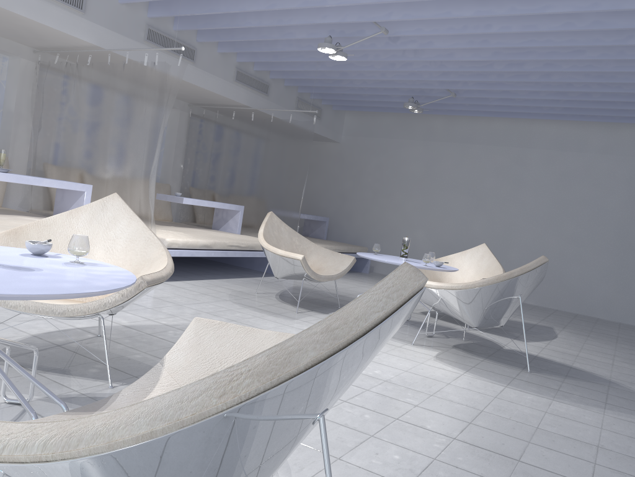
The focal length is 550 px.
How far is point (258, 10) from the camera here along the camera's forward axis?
474cm

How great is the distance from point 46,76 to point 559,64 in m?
4.88

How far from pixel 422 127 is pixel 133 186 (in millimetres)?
5076

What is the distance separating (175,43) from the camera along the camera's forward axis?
18.8ft

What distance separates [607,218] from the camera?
717 cm

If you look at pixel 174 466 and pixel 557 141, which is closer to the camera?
pixel 174 466

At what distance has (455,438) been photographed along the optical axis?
7.27 feet

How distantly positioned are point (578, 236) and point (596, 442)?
216 inches

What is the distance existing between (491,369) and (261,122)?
4.38m

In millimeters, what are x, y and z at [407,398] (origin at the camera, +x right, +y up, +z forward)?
(433, -766, 2638)

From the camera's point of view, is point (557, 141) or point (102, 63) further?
point (557, 141)

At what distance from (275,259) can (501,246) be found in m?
4.50

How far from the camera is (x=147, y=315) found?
11.6 feet

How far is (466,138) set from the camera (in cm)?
812

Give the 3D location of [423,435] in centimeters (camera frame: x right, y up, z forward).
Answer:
(42, -79, 220)

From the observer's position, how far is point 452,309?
3.66m

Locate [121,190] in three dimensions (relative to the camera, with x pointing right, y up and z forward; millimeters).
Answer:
(-1712, 421, 4812)

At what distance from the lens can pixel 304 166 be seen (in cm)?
650

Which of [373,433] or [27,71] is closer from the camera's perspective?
[373,433]

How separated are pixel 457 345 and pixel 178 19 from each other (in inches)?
167

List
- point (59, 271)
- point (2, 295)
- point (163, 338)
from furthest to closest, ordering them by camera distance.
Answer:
point (163, 338) > point (59, 271) > point (2, 295)

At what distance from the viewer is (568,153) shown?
24.4ft

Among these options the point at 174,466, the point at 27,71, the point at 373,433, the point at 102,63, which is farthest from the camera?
the point at 27,71
